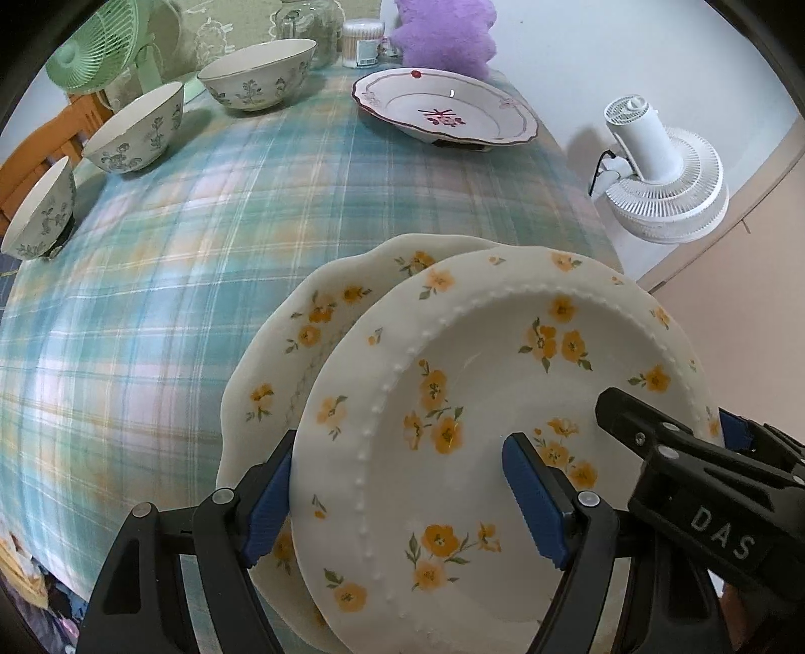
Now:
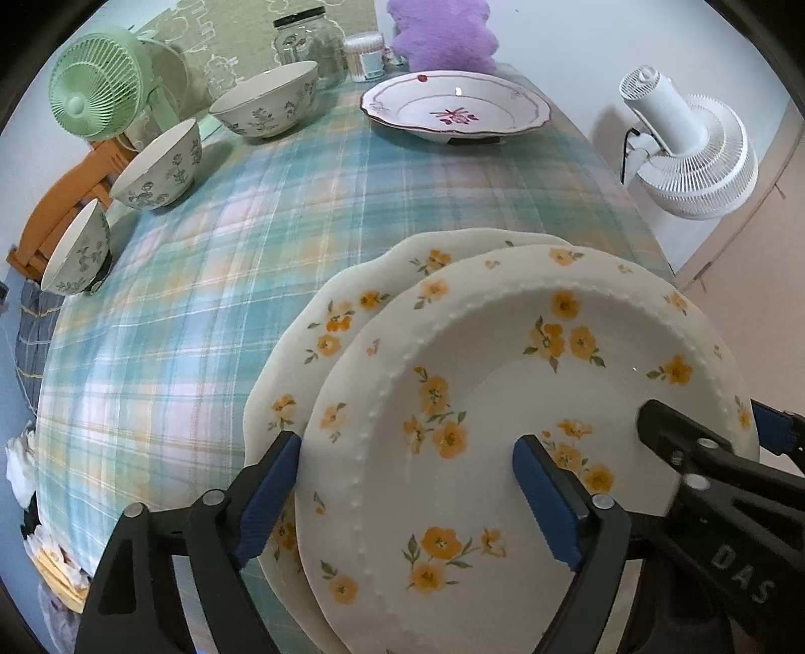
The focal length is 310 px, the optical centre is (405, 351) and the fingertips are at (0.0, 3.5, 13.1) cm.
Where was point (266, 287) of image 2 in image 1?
[238, 268]
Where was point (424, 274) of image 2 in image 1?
[408, 272]
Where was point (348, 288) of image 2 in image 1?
[333, 280]
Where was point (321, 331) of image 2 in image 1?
[304, 321]
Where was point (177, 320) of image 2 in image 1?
[139, 295]
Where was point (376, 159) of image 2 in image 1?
[360, 149]
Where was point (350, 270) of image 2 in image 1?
[336, 262]
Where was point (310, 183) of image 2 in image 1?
[290, 165]
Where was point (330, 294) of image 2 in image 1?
[315, 284]
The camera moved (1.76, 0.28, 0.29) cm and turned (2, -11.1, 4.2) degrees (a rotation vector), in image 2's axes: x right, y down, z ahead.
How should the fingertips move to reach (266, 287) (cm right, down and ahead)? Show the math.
Same point in image 1: (238, 268)
Lens distortion: too large to triangulate
Depth by eye ≈ 18.2 cm
Right of the camera ≈ -9.0 cm
Down from the camera ≈ -4.1 cm
From the fingertips = (right, down, depth) - fingertips = (-9.0, -4.1, 18.2) - (0.0, 3.5, 13.1) = (-9.0, -7.6, 5.1) cm
Between the fingers? no
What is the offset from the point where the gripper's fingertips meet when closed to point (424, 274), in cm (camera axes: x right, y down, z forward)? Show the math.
Same point in image 1: (408, 272)
Lens distortion: small
Corrected for the turn = (408, 272) rotated by (-2, 11.1, -4.2) degrees = (463, 280)
Disparity in x = 463 - 424 = 39 px
Pixels from centre = 463 - 405 = 58 px
Depth = (focal length * move right - pixels from centre * move ahead) / disparity = (310 * 1.76 - 58 * 0.29) / 39 = (545.6 - 16.82) / 39 = 528.78 / 39 = 13.6 cm
Right of the camera = (x - centre x) * depth / focal length = (424 - 405) * 13.6 / 310 = 0.8 cm
Down from the camera = (y - centre y) * depth / focal length = (274 - 351) * 13.6 / 310 = -3.4 cm
From the fingertips = (right, down, depth) - fingertips = (0.8, -3.4, 13.6) - (0.0, 3.5, 13.1) = (0.8, -6.9, 0.5) cm
Between the fingers? no
